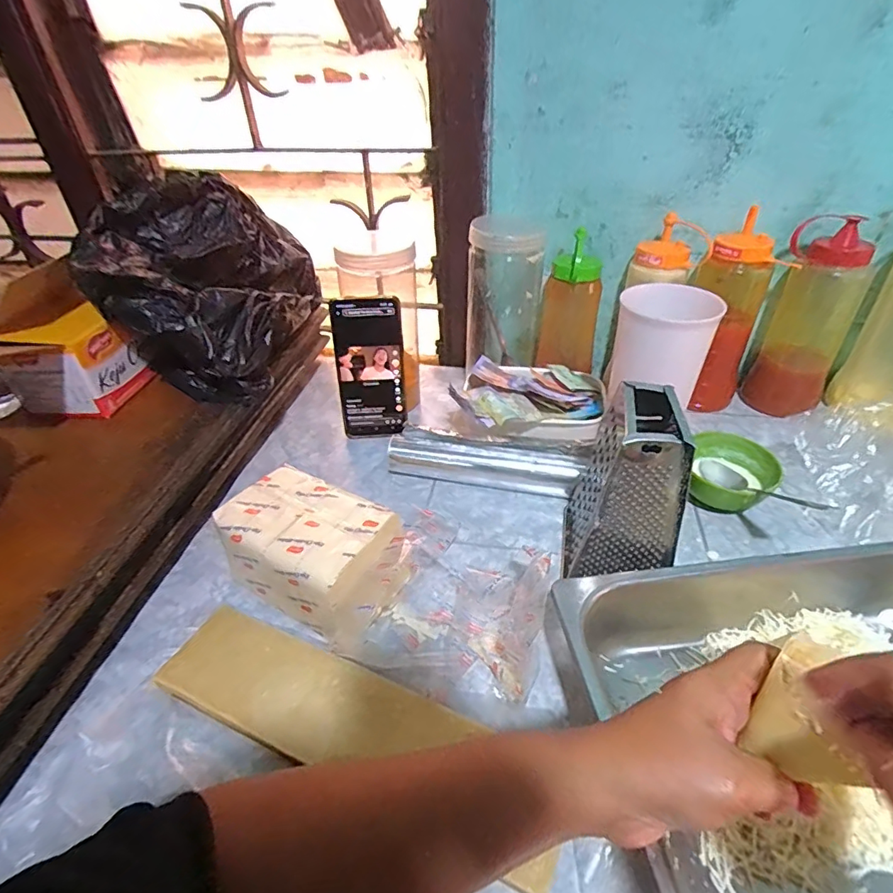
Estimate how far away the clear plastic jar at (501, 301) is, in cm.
64.5
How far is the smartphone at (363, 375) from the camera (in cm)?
58.6
